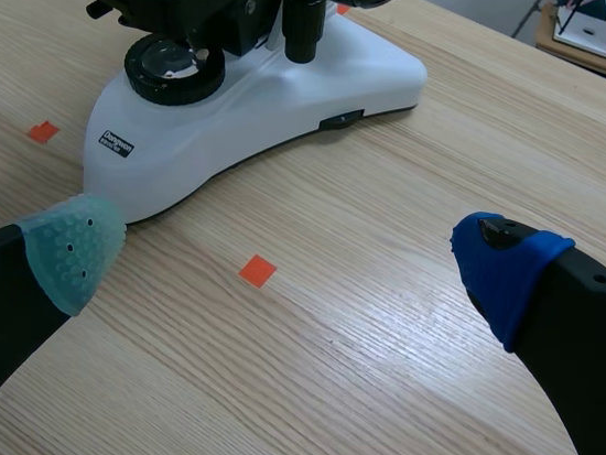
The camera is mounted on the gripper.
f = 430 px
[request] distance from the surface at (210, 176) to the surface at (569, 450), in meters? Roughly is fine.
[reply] 0.30
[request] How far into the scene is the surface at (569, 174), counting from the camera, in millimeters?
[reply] 370
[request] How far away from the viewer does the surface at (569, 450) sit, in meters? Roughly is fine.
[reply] 0.26
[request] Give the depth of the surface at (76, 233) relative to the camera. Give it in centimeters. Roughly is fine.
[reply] 10
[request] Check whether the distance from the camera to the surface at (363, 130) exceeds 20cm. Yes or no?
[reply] yes
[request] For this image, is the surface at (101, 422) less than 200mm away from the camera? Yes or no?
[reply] no
